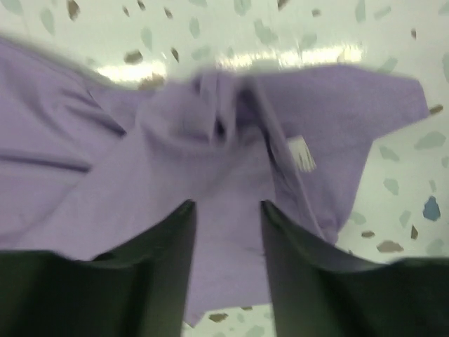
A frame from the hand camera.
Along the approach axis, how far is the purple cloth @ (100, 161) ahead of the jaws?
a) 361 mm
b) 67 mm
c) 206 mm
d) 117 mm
b) 67 mm
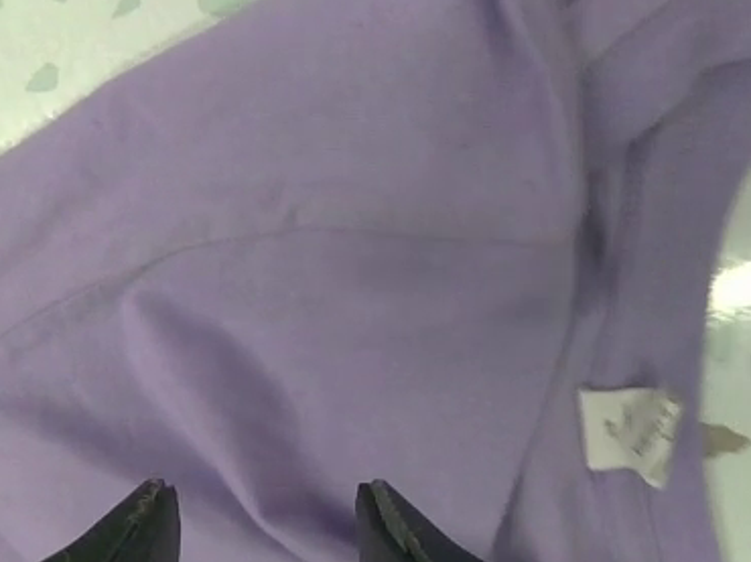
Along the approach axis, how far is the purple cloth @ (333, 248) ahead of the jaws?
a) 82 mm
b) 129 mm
a) 82 mm
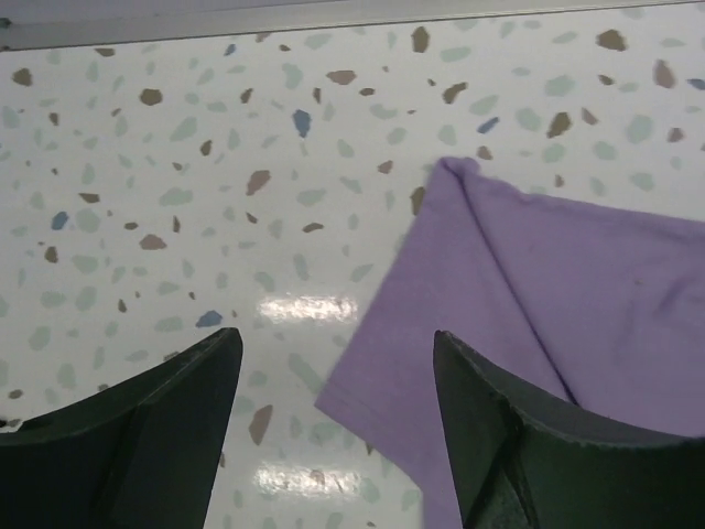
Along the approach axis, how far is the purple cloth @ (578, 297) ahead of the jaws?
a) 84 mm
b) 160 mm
a) 84 mm
